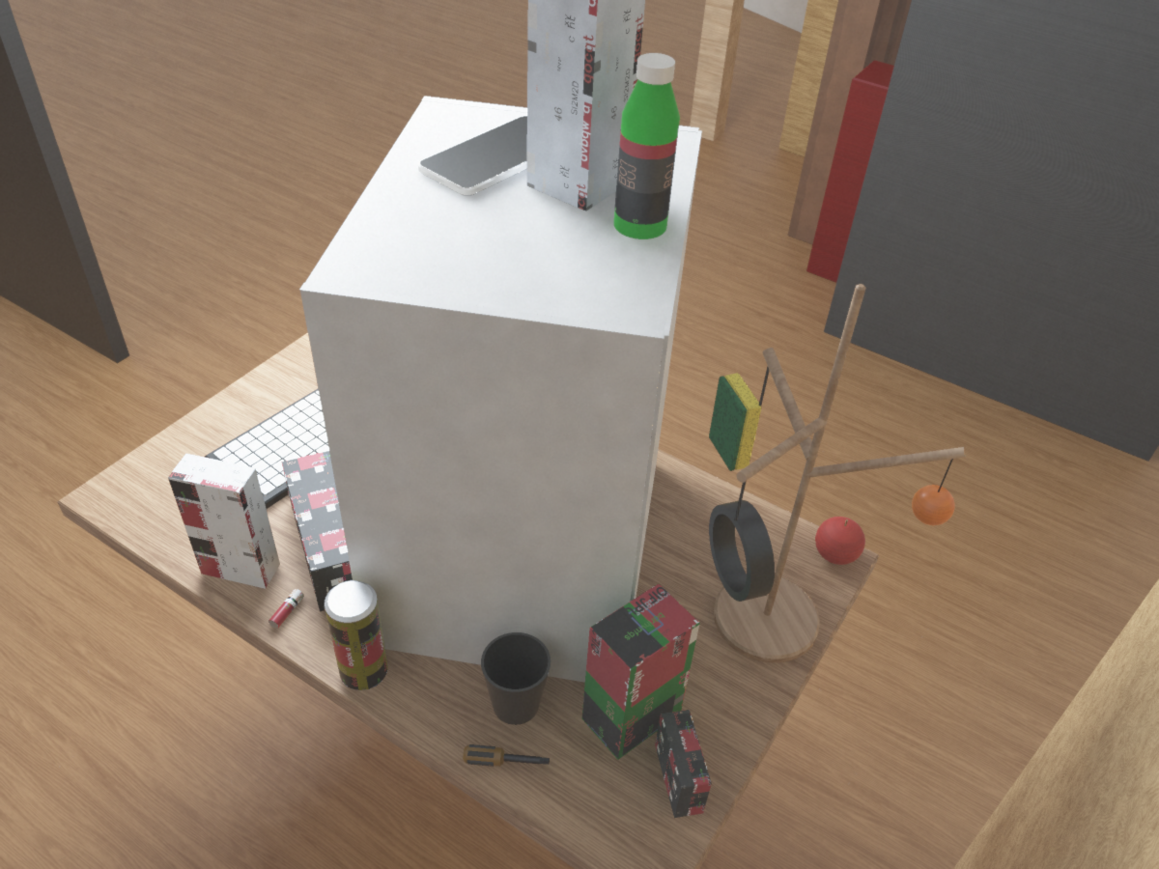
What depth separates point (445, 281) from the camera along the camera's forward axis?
81.6 centimetres

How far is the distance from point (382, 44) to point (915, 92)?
246.4 cm

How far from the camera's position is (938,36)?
2.095 meters

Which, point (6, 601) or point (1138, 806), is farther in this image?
point (6, 601)

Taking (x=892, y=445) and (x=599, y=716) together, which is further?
(x=892, y=445)

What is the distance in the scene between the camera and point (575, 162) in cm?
88.1

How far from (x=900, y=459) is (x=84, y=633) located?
159.8 cm

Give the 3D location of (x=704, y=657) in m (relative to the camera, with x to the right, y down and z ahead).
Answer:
(0.145, 0.257, 1.146)

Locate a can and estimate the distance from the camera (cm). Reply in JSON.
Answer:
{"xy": [356, 634], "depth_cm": 102.0}

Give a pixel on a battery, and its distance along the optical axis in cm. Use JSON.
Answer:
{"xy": [286, 608], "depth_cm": 115.3}

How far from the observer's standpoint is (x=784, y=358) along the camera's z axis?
259.8cm

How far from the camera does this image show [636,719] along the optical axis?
1.013 meters

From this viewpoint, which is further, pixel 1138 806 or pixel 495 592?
pixel 495 592

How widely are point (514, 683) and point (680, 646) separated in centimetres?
22.4

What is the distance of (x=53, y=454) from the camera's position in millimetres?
2231

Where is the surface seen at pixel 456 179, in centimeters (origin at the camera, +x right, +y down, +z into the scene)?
(-11.5, -23.8, 92.2)

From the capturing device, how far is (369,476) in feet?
3.078

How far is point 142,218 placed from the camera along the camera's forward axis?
2953 mm

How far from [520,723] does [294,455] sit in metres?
0.501
